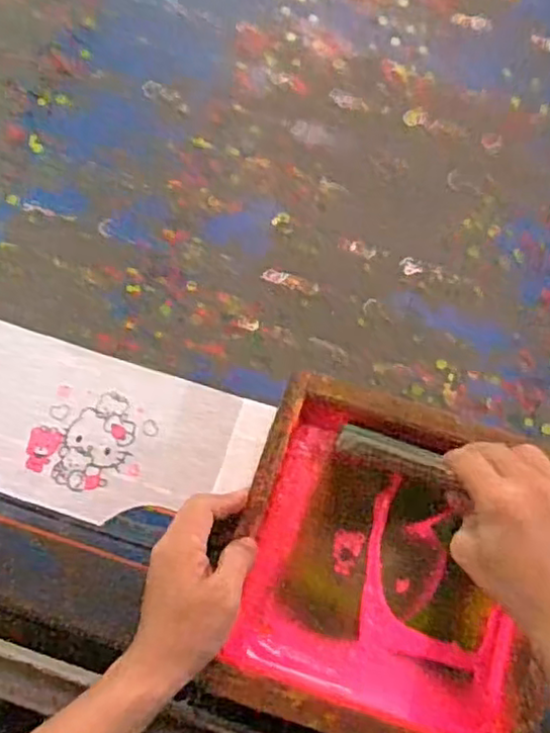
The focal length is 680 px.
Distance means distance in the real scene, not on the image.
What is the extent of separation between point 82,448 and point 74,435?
14 mm

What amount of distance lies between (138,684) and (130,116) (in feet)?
1.673

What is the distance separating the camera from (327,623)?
0.515 meters

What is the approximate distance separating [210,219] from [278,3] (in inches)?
9.89

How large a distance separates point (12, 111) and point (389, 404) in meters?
0.461

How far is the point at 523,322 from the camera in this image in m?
0.603

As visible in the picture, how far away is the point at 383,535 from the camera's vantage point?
535mm

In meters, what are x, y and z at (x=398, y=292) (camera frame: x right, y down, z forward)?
(0.110, -0.064, 0.609)

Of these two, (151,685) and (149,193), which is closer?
(151,685)

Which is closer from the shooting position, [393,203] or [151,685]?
[151,685]

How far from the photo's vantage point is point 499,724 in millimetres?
476

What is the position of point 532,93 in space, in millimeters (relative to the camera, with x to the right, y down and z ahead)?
(248, -261, 679)

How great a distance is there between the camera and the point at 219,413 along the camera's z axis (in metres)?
0.567

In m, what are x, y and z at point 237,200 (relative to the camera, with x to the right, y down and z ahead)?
(-0.035, -0.151, 0.643)

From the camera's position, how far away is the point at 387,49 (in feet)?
2.286

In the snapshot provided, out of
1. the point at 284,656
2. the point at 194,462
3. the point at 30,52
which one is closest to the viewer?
the point at 284,656

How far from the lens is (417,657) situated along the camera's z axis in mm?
507

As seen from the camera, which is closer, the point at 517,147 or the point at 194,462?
the point at 194,462

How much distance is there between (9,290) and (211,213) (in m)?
0.193

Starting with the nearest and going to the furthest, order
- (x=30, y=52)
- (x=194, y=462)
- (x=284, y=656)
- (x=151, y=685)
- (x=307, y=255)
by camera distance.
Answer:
(x=151, y=685), (x=284, y=656), (x=194, y=462), (x=307, y=255), (x=30, y=52)

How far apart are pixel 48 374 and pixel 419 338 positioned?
0.318 meters

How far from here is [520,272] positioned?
617 mm

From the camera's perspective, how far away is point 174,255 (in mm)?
619
